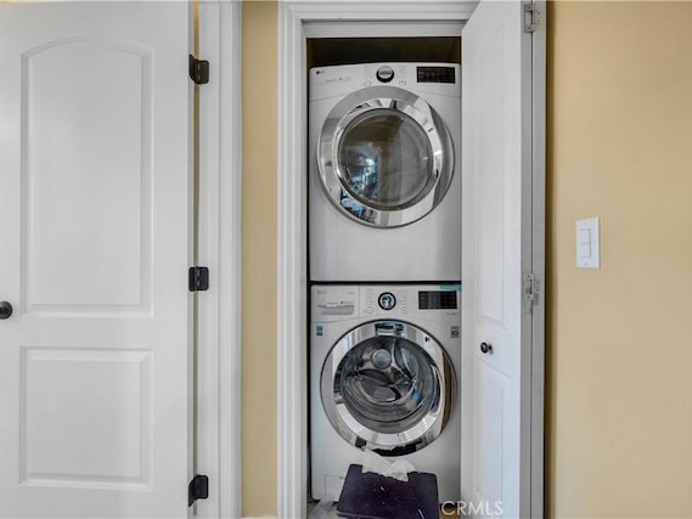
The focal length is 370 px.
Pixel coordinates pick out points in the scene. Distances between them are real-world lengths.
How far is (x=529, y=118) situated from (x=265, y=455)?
144cm

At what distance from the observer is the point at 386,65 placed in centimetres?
155

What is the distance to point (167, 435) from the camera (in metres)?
1.35

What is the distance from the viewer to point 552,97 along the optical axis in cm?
100

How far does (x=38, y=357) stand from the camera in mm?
1387

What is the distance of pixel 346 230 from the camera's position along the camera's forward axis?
159cm

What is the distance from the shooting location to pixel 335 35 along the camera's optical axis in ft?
4.88

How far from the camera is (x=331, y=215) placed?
1.59 m

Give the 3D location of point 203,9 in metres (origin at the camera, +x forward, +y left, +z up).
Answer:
(1.36, 0.51, 0.89)

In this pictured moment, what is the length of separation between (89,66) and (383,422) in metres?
1.76

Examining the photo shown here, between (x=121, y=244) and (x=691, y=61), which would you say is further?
(x=121, y=244)

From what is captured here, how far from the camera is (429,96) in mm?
1547

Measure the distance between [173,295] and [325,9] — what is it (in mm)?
1181

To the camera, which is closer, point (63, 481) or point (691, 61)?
point (691, 61)

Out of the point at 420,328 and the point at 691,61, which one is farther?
the point at 420,328

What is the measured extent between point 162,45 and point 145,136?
0.32 m

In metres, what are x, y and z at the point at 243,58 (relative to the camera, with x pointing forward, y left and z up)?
(1.41, 0.38, 0.75)

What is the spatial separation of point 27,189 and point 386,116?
1.37 meters

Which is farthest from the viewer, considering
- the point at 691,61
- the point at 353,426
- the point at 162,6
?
the point at 353,426

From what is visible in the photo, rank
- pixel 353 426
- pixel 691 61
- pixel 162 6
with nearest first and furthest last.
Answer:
pixel 691 61
pixel 162 6
pixel 353 426

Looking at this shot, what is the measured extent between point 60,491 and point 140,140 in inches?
51.1

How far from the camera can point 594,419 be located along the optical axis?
0.84m

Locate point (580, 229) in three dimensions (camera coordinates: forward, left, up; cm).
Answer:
(88, -56, 7)
